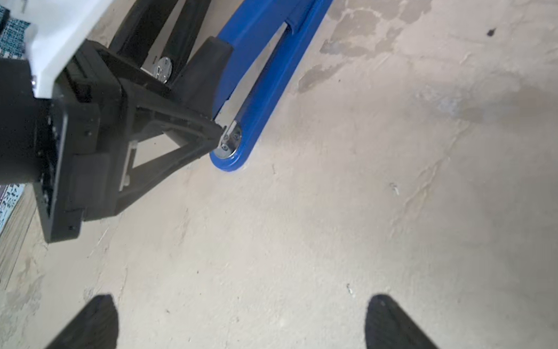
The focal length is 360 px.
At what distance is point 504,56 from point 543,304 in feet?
0.327

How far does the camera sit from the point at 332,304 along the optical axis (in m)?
0.204

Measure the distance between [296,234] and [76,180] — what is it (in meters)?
0.125

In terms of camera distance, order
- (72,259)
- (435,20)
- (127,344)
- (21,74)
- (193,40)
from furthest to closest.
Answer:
(72,259) > (193,40) > (127,344) > (435,20) > (21,74)

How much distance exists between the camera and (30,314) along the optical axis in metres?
0.392

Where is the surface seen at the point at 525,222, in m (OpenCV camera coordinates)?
(0.099, 0.017, 0.163)

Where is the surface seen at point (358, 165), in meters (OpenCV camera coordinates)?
(0.043, -0.006, 0.208)

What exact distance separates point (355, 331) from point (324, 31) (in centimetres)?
16.6

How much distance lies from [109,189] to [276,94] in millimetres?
124

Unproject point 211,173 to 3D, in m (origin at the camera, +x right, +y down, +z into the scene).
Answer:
(-0.052, -0.002, 0.273)

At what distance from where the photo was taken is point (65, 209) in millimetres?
149

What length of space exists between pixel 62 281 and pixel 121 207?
0.249m

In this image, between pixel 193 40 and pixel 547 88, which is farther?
pixel 193 40

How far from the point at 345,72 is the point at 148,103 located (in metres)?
0.121

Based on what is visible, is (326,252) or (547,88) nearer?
(547,88)

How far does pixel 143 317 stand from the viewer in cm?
28.5

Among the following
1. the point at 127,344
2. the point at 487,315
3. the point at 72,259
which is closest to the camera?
the point at 487,315

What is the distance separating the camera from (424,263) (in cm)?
18.2

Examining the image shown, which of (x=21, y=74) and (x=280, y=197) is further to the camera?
(x=280, y=197)

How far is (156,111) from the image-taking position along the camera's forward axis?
0.173 metres

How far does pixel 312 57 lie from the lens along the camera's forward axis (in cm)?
23.9

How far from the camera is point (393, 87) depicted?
20.3 cm

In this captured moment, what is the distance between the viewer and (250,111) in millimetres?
241
